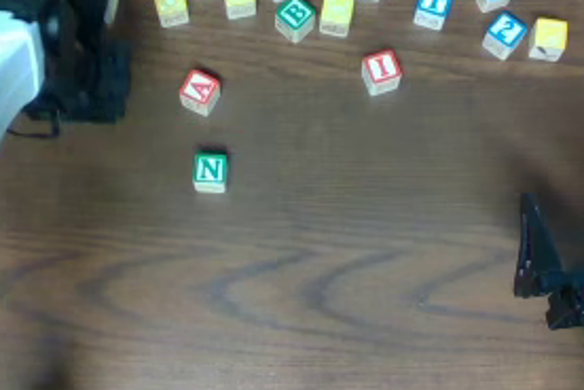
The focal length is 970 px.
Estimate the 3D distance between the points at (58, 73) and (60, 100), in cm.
5.9
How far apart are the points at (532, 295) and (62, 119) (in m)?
0.40
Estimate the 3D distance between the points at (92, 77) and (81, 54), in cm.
3.6
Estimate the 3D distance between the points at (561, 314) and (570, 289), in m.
0.03
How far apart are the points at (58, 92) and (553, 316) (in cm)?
41.5
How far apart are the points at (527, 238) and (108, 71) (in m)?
0.36
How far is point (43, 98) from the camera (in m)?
0.76
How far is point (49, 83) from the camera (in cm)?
71.8
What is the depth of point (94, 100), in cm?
79.8
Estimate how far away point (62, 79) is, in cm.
72.6
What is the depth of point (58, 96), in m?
0.75
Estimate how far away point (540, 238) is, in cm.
71.8
